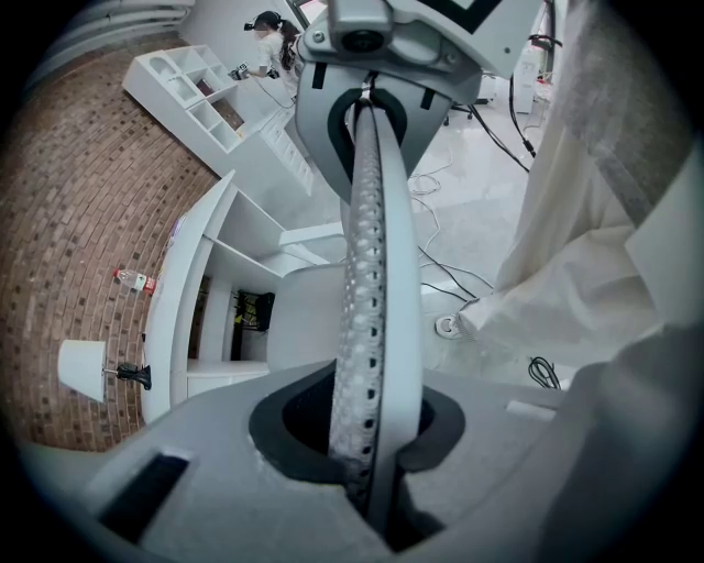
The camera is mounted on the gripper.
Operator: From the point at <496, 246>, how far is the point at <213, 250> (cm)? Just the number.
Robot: 143.4
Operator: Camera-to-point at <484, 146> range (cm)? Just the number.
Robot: 100.8
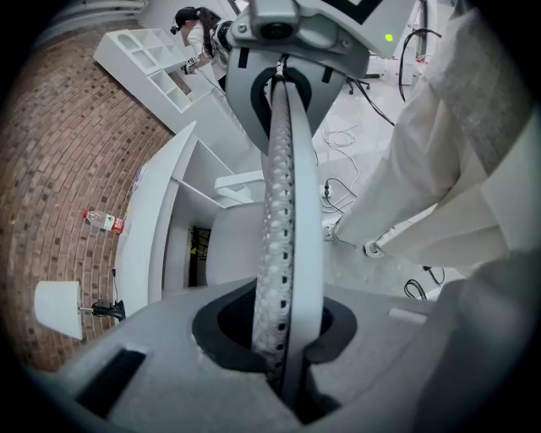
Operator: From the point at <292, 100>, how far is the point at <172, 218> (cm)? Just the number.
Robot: 102.0
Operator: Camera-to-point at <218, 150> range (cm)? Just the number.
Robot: 138.8
